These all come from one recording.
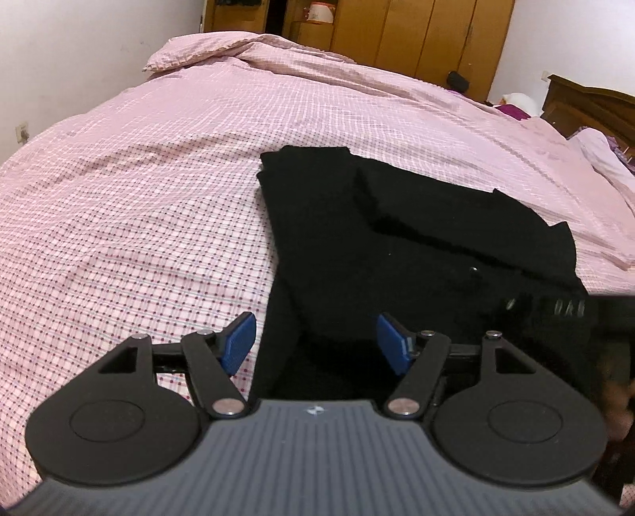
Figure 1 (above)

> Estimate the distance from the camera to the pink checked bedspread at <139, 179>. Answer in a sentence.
The pink checked bedspread at <139, 179> sits about 0.286m away.
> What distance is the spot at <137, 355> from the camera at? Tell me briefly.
0.080m or so.
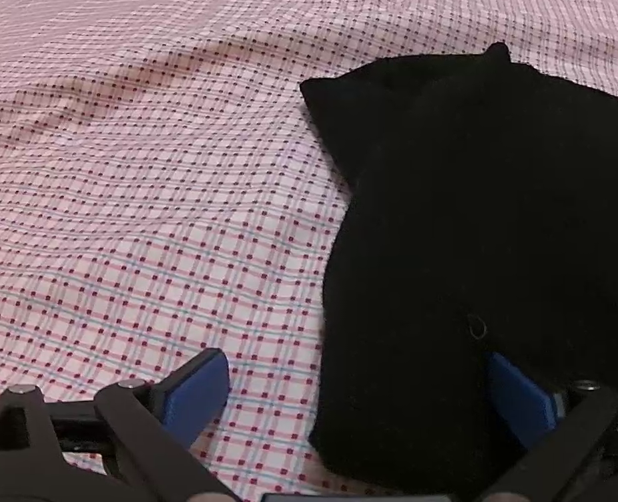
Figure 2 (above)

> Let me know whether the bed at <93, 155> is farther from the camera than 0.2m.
yes
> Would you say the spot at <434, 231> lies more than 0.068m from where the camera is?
yes
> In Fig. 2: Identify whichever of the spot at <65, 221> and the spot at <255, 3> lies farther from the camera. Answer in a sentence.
The spot at <255, 3> is the more distant one.
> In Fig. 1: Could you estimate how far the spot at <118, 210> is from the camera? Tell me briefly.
0.241m, roughly.
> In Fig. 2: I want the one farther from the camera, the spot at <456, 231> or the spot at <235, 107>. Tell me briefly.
Probably the spot at <235, 107>.
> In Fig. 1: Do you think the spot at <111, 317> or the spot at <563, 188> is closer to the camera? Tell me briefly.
The spot at <111, 317>.
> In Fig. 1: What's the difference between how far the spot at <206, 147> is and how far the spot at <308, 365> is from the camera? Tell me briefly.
By about 0.185m.
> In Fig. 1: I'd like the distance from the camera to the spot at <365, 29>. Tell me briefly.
2.166m from the camera.
